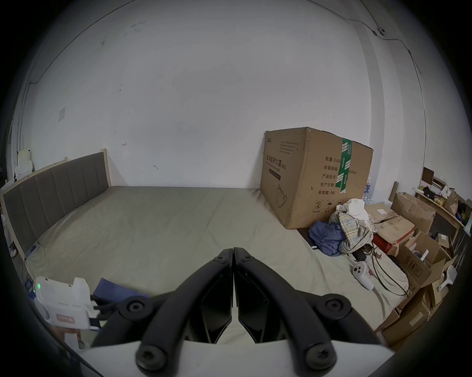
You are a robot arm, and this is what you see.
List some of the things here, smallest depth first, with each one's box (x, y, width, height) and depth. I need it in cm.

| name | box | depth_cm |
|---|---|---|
| blue cloth | [309, 221, 37, 35] | 50.7 |
| large brown cardboard box | [261, 128, 112, 101] | 56.6 |

